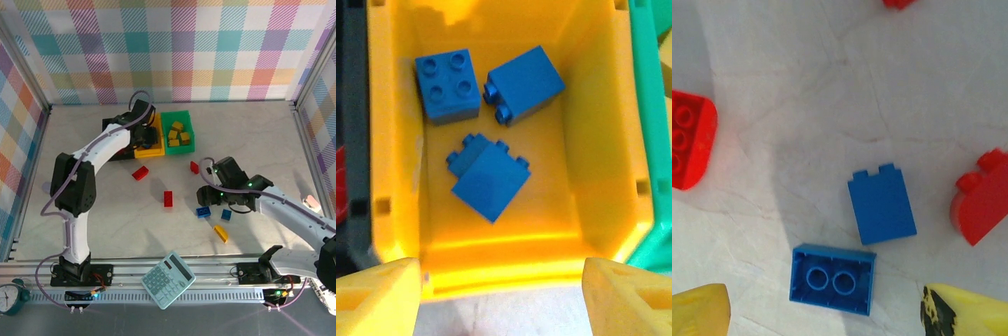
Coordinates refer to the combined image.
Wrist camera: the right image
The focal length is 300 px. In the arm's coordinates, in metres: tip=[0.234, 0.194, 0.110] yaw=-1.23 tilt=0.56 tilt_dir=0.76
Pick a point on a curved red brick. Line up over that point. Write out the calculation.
Curved red brick: at (999, 190)
Going straight down, the gripper lands at: (859, 252)
Gap right in the picture ≈ 0.069 m
Gap up in the picture ≈ 0.034 m
Picture right, in the arm's axes = (cos(yaw), sin(yaw)) = (cos(-1.23), sin(-1.23)) = (0.334, -0.942)
Picture up, in the arm's axes = (-sin(yaw), cos(yaw)) = (0.942, 0.334)
Move = gap right · picture right + gap up · picture up = 0.069 · (0.334, -0.942) + 0.034 · (0.942, 0.334) = (0.055, -0.054) m
Goal = tip + move = (0.234, 0.194) + (0.055, -0.054) = (0.289, 0.140) m
Length of the move = √(0.055² + (-0.054)²) = 0.077 m
Lined up before the move (within 0.02 m)? 0.077 ≥ 0.02, so no
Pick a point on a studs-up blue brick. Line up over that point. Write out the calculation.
Studs-up blue brick: at (833, 279)
Going straight down, the gripper lands at: (859, 252)
Gap right in the picture ≈ -0.014 m
Gap up in the picture ≈ -0.015 m
Picture right, in the arm's axes = (cos(yaw), sin(yaw)) = (cos(-1.23), sin(-1.23)) = (0.334, -0.942)
Picture up, in the arm's axes = (-sin(yaw), cos(yaw)) = (0.942, 0.334)
Move = gap right · picture right + gap up · picture up = -0.014 · (0.334, -0.942) + (-0.015) · (0.942, 0.334) = (-0.019, 0.008) m
Goal = tip + move = (0.234, 0.194) + (-0.019, 0.008) = (0.215, 0.202) m
Length of the move = √((-0.019)² + 0.008²) = 0.021 m
Lined up before the move (within 0.02 m)? 0.021 ≥ 0.02, so no
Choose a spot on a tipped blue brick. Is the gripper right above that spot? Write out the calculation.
Tipped blue brick: at (882, 204)
Going straight down, the gripper lands at: (859, 252)
Gap right in the picture ≈ 0.013 m
Gap up in the picture ≈ 0.027 m
Picture right, in the arm's axes = (cos(yaw), sin(yaw)) = (cos(-1.23), sin(-1.23)) = (0.334, -0.942)
Picture up, in the arm's axes = (-sin(yaw), cos(yaw)) = (0.942, 0.334)
Move = gap right · picture right + gap up · picture up = 0.013 · (0.334, -0.942) + 0.027 · (0.942, 0.334) = (0.030, -0.003) m
Goal = tip + move = (0.234, 0.194) + (0.030, -0.003) = (0.264, 0.191) m
Length of the move = √(0.030² + (-0.003)²) = 0.030 m
Lined up (within 0.02 m)? 0.030 ≥ 0.02, so no
